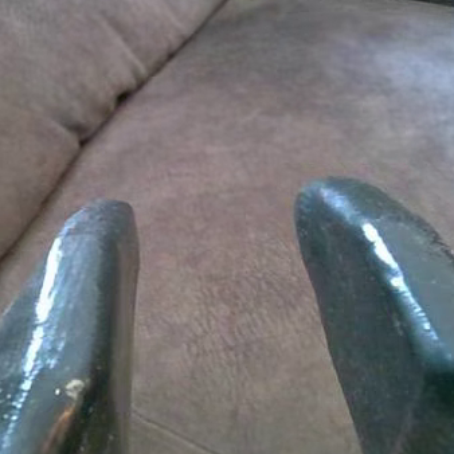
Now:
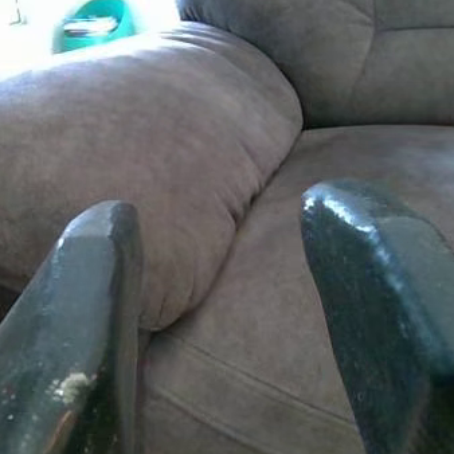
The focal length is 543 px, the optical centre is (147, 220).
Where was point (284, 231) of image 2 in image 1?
[141, 150]
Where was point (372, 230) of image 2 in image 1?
on the gripper
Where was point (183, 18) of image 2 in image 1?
out of view
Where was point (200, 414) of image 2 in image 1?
out of view
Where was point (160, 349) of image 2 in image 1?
out of view
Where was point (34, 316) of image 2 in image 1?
on the gripper
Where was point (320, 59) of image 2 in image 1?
out of view
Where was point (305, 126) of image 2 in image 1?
out of view
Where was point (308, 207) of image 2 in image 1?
on the gripper
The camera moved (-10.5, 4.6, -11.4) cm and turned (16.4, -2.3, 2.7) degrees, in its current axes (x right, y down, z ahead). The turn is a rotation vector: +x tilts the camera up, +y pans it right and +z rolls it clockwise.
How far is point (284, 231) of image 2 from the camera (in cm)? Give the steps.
Same point in image 1: (141, 150)
Lens distortion: small
Corrected for the turn = (141, 150) rotated by (-16.4, 2.3, -2.7) degrees = (163, 306)
Shift in x = 163 - 284 = -121 px
Pixels from centre = 163 - 147 = 16 px
Depth = (focal length * move right - pixels from centre * move ahead) / shift = (543 * (-10.5) - 16 * (-11.4)) / (-121) = (-5701.5 - (-182.4)) / (-121) = -5519.1 / (-121) = 45.6 cm
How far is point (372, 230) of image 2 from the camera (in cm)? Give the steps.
Same point in image 1: it moves with the camera, so can't triangulate
Depth ≈ 7.2 cm
